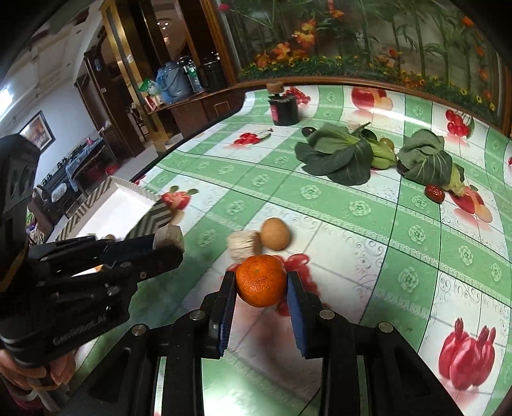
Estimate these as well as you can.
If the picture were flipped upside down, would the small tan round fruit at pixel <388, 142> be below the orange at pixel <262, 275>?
yes

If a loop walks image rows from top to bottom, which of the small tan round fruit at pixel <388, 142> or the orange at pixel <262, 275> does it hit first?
the small tan round fruit

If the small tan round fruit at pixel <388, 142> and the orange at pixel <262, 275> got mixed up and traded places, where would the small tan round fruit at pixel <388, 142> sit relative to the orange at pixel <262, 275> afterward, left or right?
left

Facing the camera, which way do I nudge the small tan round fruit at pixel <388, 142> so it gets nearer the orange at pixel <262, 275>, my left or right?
right

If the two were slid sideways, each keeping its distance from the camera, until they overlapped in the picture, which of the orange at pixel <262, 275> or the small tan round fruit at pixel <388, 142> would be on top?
the orange

